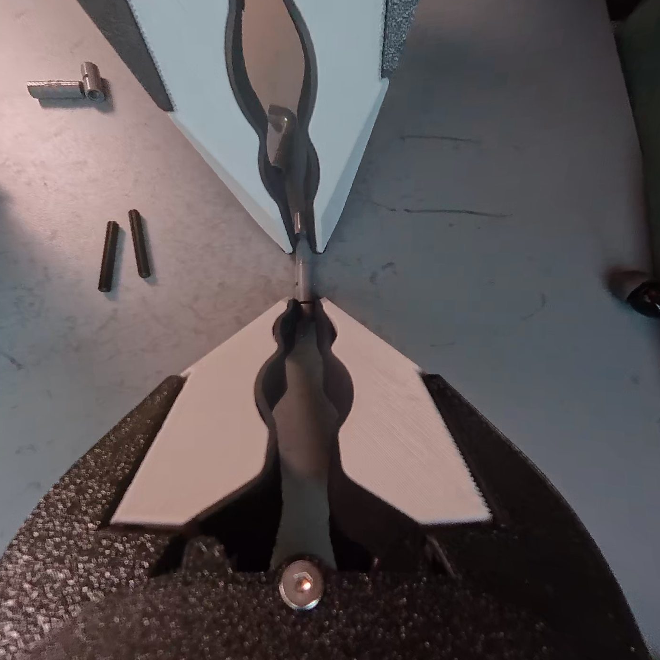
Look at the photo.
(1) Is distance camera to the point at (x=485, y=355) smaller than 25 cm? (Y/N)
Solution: Y
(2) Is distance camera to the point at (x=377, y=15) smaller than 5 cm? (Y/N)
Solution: N
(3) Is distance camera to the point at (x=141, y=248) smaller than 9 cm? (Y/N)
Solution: N
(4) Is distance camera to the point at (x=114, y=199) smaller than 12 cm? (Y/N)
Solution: N
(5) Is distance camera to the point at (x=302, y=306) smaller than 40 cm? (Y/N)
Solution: Y
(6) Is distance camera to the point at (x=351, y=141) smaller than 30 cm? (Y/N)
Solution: Y
